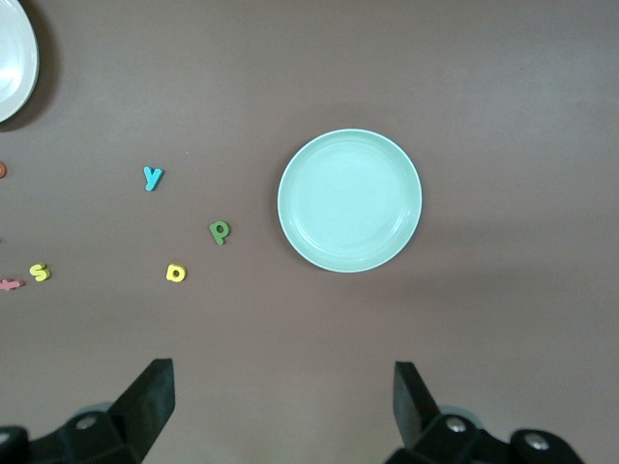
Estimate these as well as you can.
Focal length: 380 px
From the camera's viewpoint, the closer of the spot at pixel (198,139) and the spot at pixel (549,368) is the spot at pixel (198,139).
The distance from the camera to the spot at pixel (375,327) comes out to 58 cm.
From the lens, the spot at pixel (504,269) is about 57 cm away.
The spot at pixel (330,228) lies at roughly 54 cm from the camera.
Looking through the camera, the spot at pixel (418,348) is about 59 cm away.
